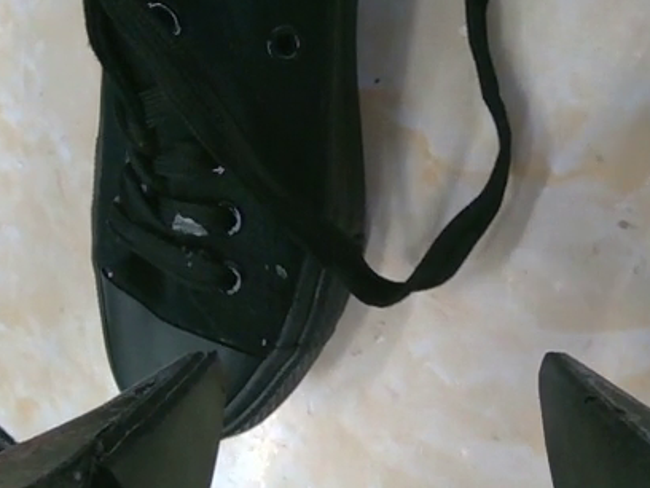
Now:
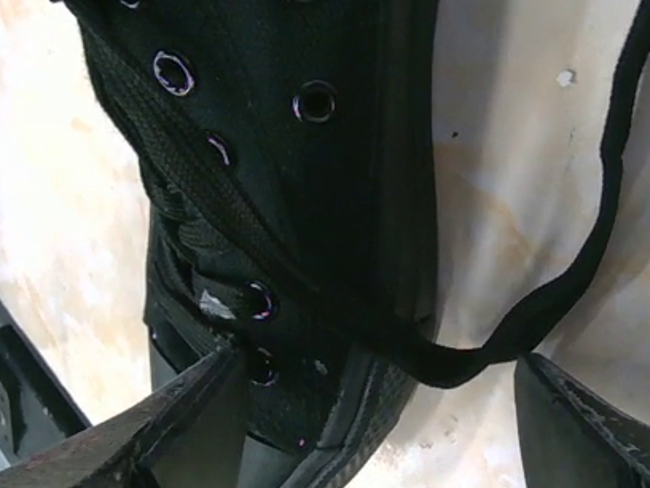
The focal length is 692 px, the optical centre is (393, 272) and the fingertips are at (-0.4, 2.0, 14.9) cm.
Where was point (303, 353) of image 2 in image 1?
[266, 260]
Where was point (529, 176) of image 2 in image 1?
[441, 109]
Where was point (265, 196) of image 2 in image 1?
[242, 122]
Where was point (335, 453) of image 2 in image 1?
[290, 353]
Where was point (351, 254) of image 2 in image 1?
[312, 171]
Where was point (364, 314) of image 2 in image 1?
[317, 227]
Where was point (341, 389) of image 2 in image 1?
[297, 292]
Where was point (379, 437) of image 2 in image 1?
[323, 341]
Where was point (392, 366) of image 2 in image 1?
[336, 278]
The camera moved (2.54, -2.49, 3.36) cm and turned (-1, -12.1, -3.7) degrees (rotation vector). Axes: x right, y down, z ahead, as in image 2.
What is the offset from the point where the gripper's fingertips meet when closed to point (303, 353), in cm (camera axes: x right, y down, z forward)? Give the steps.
Same point in image 1: (266, 260)
Lens distortion: small
Corrected for the turn = (266, 260) rotated by (1, 12.1, 3.7) degrees = (415, 245)
Disparity in x = 415 - 303 = 112 px
Pixels from centre = 415 - 393 = 22 px
Depth = (focal length * move right - pixels from centre * move ahead) / disparity = (692 * 2.54 - 22 * 3.36) / 112 = (1757.68 - 73.92) / 112 = 1683.76 / 112 = 15.0 cm
Right of the camera = (x - centre x) * depth / focal length = (303 - 393) * 15.0 / 692 = -2.0 cm
Down from the camera = (y - centre y) * depth / focal length = (353 - 272) * 15.0 / 692 = 1.8 cm
From the fingertips = (right, down, depth) - fingertips = (-2.0, 1.8, 15.0) - (-0.4, 2.0, 14.9) = (-1.6, -0.2, 0.1) cm
Is that point where the fingertips would close? yes
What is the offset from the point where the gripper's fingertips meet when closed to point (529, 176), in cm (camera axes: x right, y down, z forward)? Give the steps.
Same point in image 1: (441, 109)
Lens distortion: small
Corrected for the turn = (441, 109) rotated by (1, 12.1, 3.7) degrees = (604, 98)
Disparity in y = 98 - 176 = -78 px
Pixels from centre = 98 - 272 = -174 px
Depth = (focal length * move down - pixels from centre * move ahead) / disparity = (692 * (-2.49) - (-174) * 3.36) / (-78) = (-1723.08 - (-584.64)) / (-78) = -1138.44 / (-78) = 14.6 cm
Right of the camera = (x - centre x) * depth / focal length = (529 - 393) * 14.6 / 692 = 2.9 cm
Down from the camera = (y - centre y) * depth / focal length = (176 - 272) * 14.6 / 692 = -2.0 cm
From the fingertips = (right, down, depth) - fingertips = (2.9, -2.0, 14.6) - (-0.4, 2.0, 14.9) = (3.3, -4.0, -0.3) cm
Is that point where the fingertips would close? no
